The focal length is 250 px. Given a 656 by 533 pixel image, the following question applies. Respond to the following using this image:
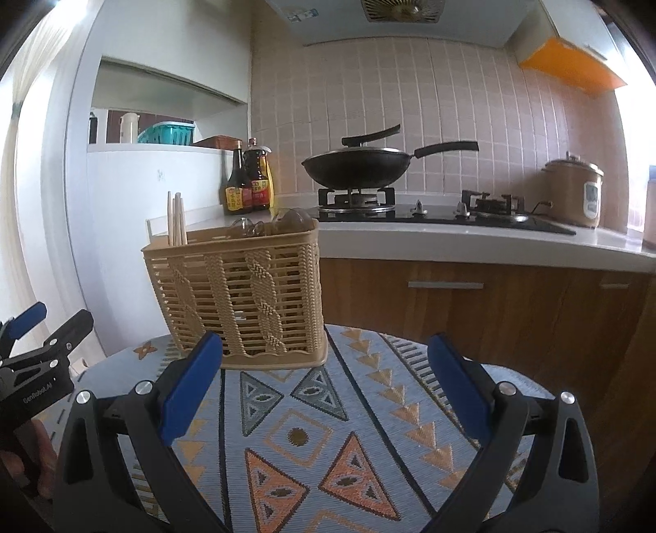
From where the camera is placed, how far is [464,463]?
12.5 cm

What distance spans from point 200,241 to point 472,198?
709mm

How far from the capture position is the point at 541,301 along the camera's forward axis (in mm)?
371

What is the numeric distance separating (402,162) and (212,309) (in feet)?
1.845

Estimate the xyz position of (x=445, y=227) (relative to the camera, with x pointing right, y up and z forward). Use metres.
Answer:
(0.219, 0.073, 0.426)

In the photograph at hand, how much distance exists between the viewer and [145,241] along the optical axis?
535 mm

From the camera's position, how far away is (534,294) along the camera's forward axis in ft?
1.220

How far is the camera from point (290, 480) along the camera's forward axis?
132mm

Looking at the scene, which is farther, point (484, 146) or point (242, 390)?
point (484, 146)

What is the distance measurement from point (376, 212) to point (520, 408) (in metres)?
0.590

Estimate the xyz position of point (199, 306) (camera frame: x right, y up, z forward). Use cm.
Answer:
(-12.8, -4.0, 22.8)

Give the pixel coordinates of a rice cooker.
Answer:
(578, 195)

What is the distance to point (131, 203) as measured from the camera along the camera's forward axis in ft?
1.563

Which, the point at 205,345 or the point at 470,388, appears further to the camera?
the point at 205,345

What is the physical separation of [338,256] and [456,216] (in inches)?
11.47

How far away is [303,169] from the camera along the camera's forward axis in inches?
38.91

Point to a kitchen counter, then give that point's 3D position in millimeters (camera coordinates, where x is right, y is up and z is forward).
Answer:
(472,238), at (242, 47, 369)

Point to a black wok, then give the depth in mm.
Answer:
(357, 164), 568 mm

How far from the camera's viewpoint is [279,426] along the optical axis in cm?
18.2

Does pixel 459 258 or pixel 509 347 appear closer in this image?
pixel 459 258
